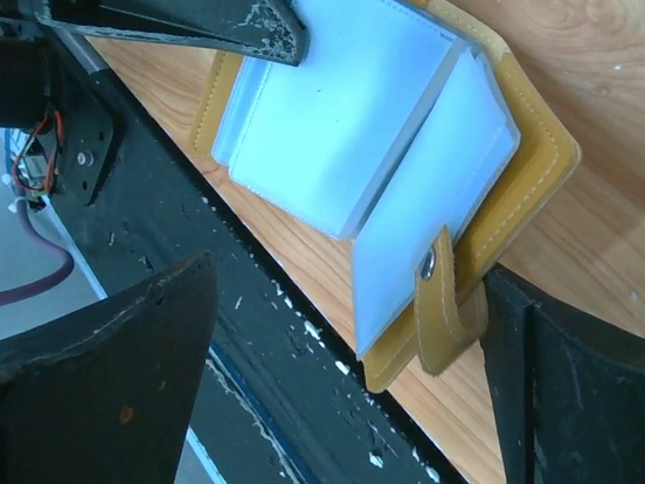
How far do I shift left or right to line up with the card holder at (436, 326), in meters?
right 0.024
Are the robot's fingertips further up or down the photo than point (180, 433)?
up
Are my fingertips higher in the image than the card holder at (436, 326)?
yes
